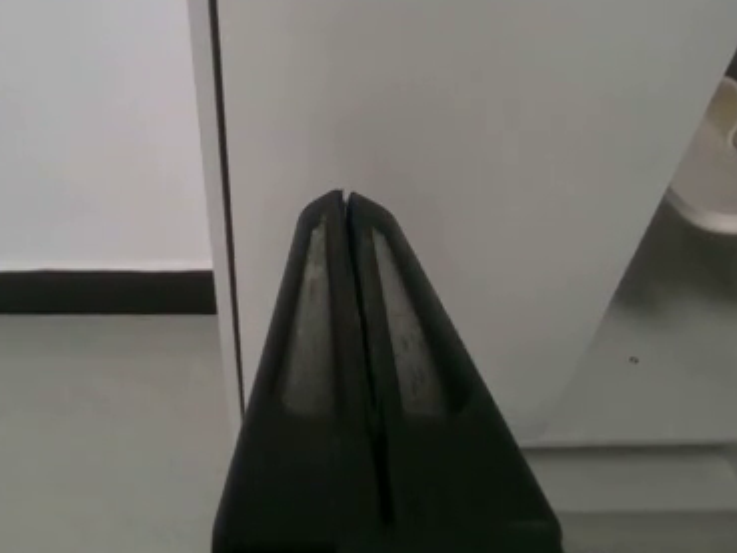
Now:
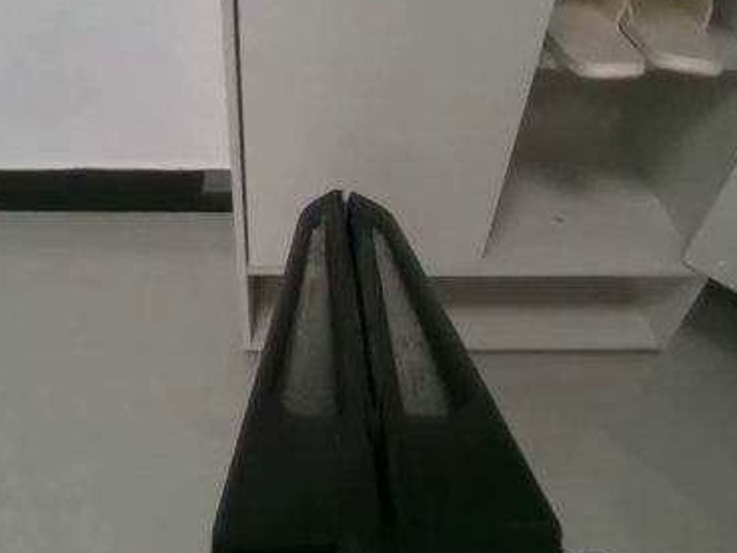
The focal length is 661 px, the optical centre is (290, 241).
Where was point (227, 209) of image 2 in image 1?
[214, 307]
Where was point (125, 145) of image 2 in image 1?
[94, 245]
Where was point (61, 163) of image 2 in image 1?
[18, 264]
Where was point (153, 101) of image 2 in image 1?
[127, 197]
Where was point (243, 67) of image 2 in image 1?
[231, 240]
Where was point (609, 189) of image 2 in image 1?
[691, 312]
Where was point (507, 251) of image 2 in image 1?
[573, 411]
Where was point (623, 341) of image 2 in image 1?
[709, 503]
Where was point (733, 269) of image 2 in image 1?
out of view
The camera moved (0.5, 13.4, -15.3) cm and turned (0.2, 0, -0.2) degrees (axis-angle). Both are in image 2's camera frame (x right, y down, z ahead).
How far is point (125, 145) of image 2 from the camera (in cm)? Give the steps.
Match in image 1: (94, 245)
Lens distortion: small
Without the rotation = (94, 245) rotated by (-0.2, 0, 0.2) degrees = (94, 247)
Disparity in y = 247 - 145 = 102 px
Pixels from centre = 247 - 241 = 6 px
Depth = (focal length * move down - pixels from centre * move ahead) / disparity = (661 * 13.4 - 6 * (-15.3)) / 102 = (8857.4 - (-91.8)) / 102 = 8949.2 / 102 = 87.7 cm
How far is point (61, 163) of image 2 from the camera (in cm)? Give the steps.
Match in image 1: (18, 264)
Lens distortion: small
Without the rotation = (18, 264) rotated by (-0.2, 0, 0.2) degrees = (18, 265)
Disparity in y = 265 - 163 = 102 px
Pixels from centre = 265 - 241 = 24 px
Depth = (focal length * move down - pixels from centre * move ahead) / disparity = (661 * 13.4 - 24 * (-15.3)) / 102 = (8857.4 - (-367.2)) / 102 = 9224.6 / 102 = 90.4 cm
